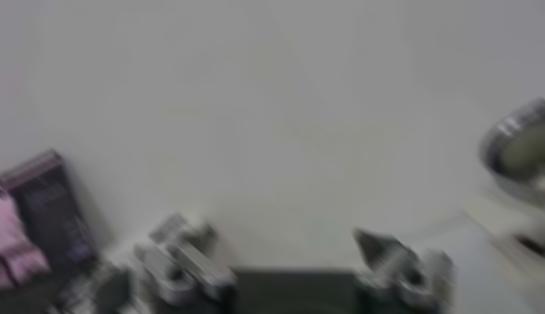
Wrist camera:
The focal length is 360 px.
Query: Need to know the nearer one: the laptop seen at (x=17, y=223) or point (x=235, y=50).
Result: Point (x=235, y=50).
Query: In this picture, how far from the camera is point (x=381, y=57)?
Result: ~631 millimetres.
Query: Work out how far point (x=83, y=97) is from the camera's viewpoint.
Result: ~741 millimetres.
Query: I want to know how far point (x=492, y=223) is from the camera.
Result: ~326 millimetres.
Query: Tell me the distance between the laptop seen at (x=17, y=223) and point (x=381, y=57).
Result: ~839 millimetres.
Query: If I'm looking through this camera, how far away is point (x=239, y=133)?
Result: ~705 millimetres.
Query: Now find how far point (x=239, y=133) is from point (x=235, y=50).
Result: ~158 millimetres.
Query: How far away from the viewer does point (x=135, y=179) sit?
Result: ~763 millimetres.
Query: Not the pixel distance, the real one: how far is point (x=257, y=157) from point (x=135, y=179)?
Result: ~267 millimetres.
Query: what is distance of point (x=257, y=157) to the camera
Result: ~710 millimetres.
